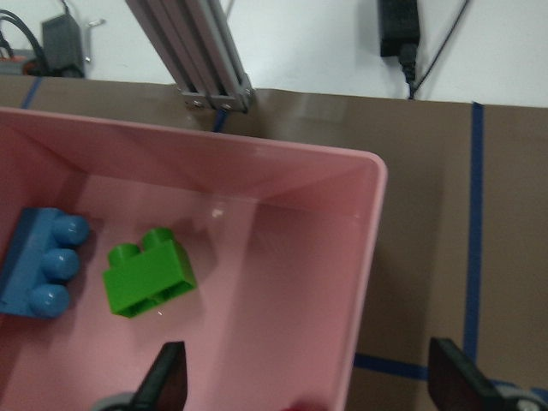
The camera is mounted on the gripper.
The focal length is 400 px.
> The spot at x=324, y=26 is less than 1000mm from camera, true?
Yes.
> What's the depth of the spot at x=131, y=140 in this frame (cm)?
Around 31.2cm.
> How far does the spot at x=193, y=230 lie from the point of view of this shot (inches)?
Around 14.3in.
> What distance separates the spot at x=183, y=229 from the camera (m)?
Around 0.366m.
